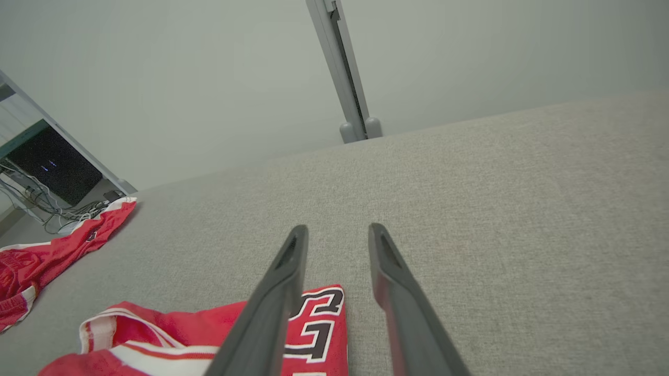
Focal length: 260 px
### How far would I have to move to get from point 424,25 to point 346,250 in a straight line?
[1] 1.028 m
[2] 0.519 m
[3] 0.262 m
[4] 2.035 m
[2] 0.519 m

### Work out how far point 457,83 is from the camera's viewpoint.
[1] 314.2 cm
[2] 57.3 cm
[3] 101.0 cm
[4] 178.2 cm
[2] 57.3 cm

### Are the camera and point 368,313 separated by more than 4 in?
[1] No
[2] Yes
[2] Yes

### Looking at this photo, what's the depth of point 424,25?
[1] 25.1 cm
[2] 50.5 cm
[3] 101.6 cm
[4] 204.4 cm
[2] 50.5 cm

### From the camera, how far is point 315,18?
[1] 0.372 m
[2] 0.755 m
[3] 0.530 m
[3] 0.530 m

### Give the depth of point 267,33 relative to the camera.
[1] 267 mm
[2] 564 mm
[2] 564 mm

